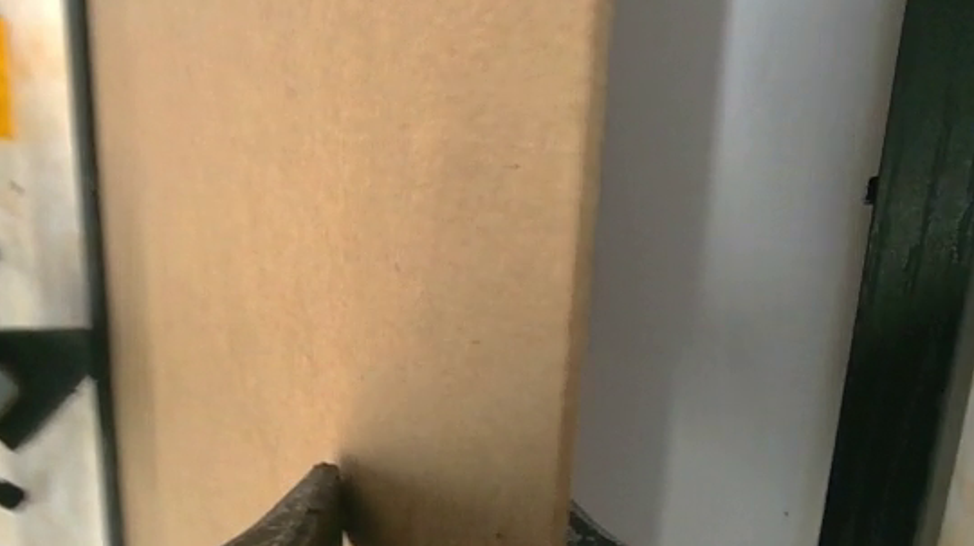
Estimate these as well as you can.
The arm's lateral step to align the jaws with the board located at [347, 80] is 0.6 inches to the left.
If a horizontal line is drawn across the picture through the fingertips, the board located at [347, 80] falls above it.
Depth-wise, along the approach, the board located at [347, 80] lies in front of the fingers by 1.9 inches.
